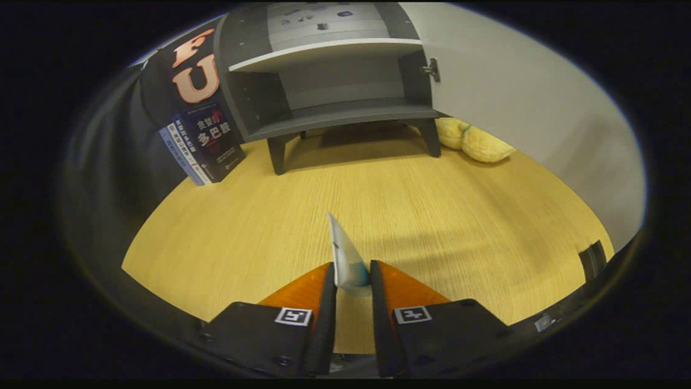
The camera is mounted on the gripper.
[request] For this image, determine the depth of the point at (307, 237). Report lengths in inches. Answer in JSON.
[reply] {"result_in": 8.9}
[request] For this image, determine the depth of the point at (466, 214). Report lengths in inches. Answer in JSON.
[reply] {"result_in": 8.2}
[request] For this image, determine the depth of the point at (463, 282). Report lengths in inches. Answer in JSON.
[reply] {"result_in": 5.6}
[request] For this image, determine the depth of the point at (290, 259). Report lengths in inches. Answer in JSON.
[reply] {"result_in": 8.0}
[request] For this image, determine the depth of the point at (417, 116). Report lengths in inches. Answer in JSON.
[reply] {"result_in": 11.2}
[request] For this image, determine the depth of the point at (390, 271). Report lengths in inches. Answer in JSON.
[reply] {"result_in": 4.8}
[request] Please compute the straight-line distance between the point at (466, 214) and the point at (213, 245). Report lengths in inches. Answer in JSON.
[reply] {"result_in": 13.2}
